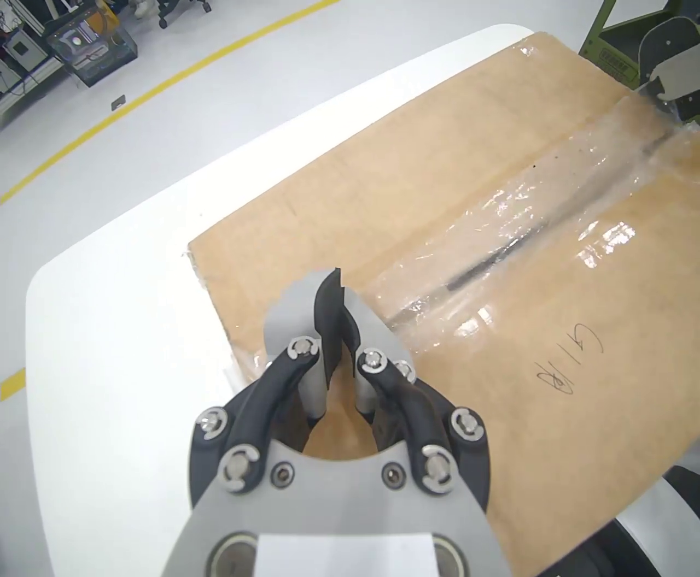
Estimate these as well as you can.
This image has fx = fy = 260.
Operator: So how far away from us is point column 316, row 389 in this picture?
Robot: Point column 316, row 389 sits about 0.088m away.
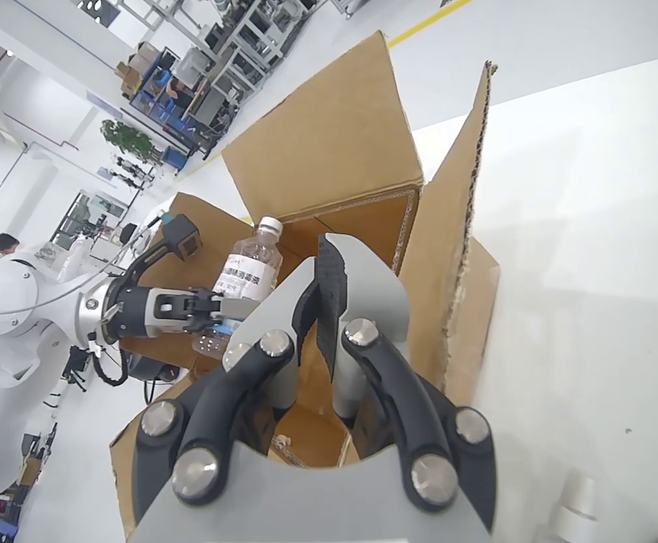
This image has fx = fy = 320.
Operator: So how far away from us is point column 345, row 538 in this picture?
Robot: Point column 345, row 538 sits about 0.051m away.
